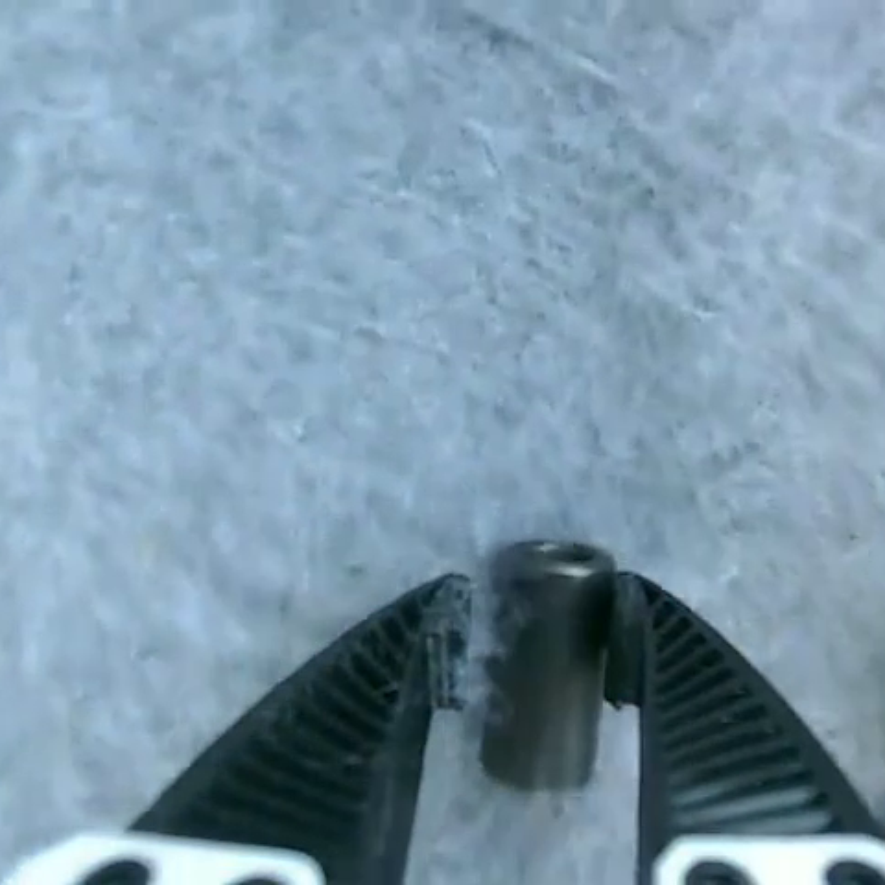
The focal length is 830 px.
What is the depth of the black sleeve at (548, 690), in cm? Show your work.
Actual span ≈ 3.6 cm
Edges: (543, 787), (557, 540)
Span in pixels = √((557 − 543)² + (787 − 540)²) = 247 px
Distance = focal length × actual span / span in pixels = 830 × 3.6 / 247 = 12.1 cm
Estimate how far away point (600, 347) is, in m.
0.127
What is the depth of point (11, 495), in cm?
13.2
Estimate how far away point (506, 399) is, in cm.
12.8
